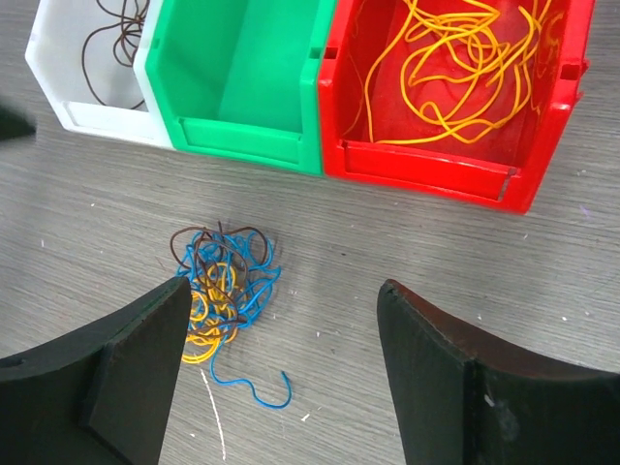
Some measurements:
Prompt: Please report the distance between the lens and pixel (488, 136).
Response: Around 10.5 in.

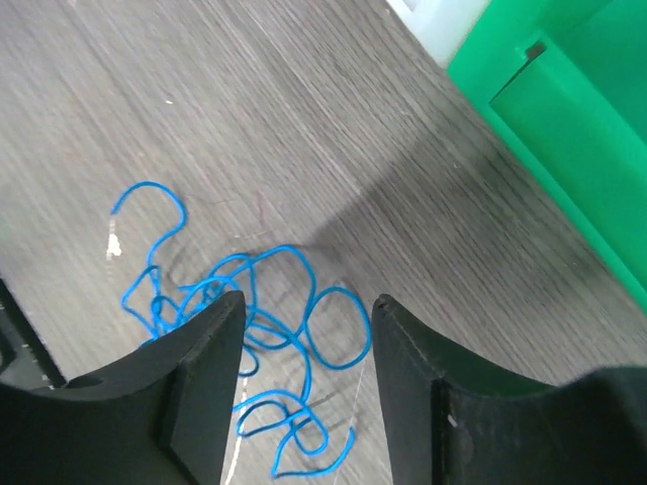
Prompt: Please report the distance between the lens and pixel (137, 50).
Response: Around 7.8 in.

